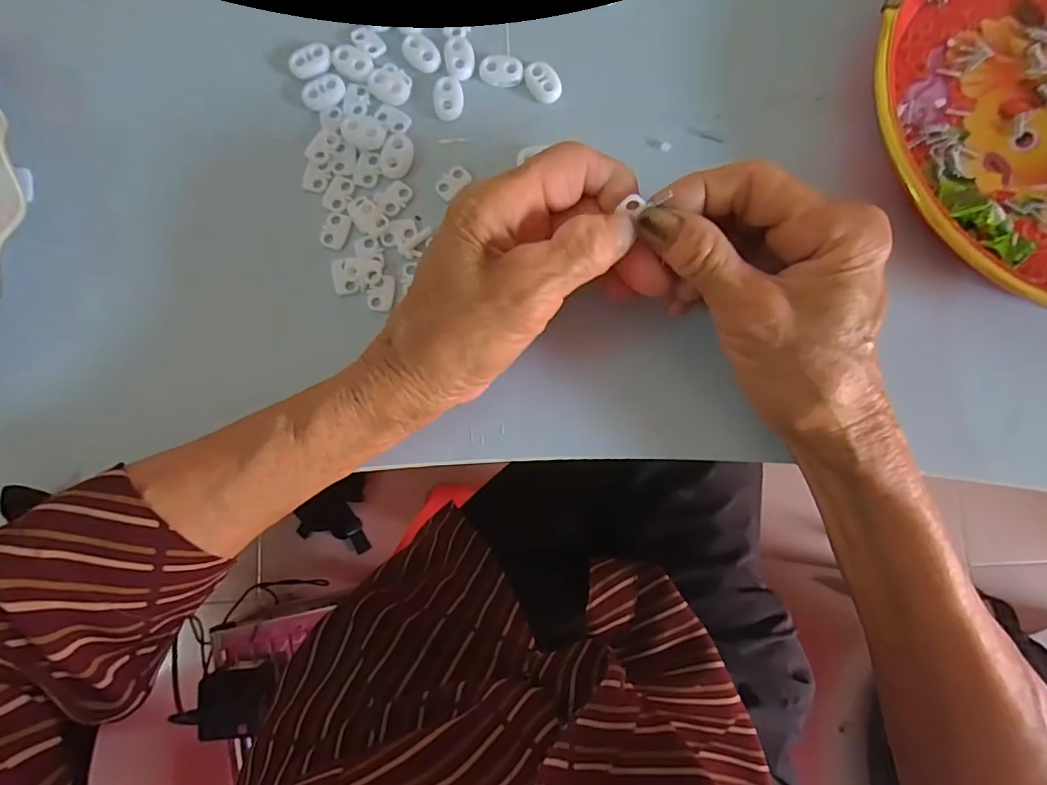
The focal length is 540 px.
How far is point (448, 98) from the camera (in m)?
0.27
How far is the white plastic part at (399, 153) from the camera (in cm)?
27.1
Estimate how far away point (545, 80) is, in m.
0.27
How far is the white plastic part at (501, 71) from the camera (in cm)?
27.6
